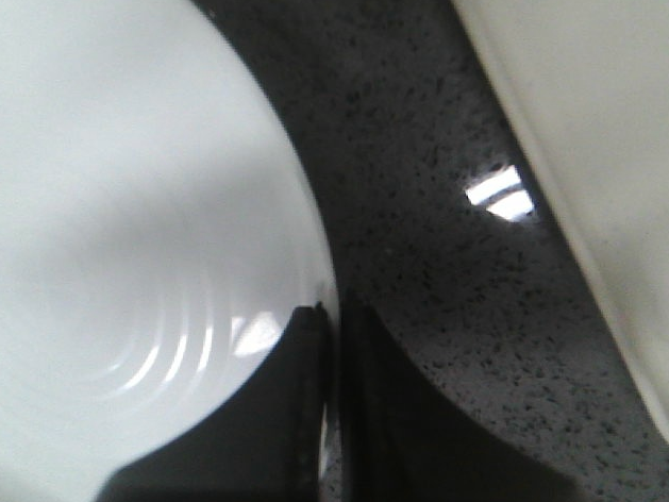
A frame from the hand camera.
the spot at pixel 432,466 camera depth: 6 centimetres.
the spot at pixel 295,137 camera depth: 13 centimetres.
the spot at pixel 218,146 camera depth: 13 centimetres.
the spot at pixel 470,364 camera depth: 14 centimetres.
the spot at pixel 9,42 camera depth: 12 centimetres.
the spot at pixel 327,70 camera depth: 13 centimetres.
